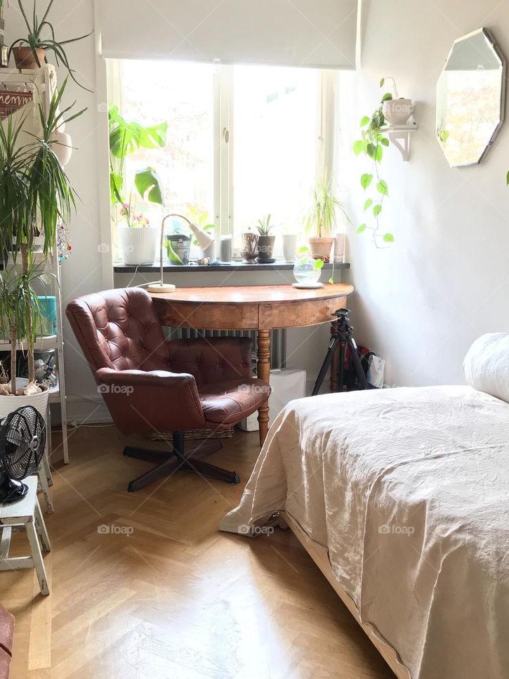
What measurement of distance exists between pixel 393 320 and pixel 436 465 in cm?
196

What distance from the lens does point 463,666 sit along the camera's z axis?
1.40m

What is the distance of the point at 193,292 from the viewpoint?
360 cm

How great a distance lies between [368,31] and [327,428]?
2.55 metres

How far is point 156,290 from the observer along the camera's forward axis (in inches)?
141

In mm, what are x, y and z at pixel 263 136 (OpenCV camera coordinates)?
(53, -1199, 4118)

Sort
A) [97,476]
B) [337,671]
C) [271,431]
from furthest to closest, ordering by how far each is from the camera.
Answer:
1. [97,476]
2. [271,431]
3. [337,671]

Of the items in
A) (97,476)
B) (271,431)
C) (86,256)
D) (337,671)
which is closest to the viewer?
(337,671)

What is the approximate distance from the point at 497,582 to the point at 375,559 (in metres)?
0.46

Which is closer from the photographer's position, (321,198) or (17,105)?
(17,105)

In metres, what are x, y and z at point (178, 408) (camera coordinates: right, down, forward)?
(-0.30, 0.27, 2.77)

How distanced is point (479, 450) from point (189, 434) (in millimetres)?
1997

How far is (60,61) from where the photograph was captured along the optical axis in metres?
3.51

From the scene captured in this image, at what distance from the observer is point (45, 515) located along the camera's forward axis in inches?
109

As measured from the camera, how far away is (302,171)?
4.23 metres

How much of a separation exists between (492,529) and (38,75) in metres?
2.53

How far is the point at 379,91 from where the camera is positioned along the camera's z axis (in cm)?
369

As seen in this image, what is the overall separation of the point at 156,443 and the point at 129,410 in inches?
31.9

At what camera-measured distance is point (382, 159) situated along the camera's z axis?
3.70 m

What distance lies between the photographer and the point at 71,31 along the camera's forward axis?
3.53m

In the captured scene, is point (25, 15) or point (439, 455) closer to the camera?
point (439, 455)

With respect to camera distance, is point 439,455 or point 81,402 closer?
point 439,455

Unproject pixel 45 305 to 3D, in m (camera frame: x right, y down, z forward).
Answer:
(-0.95, -0.15, 3.13)
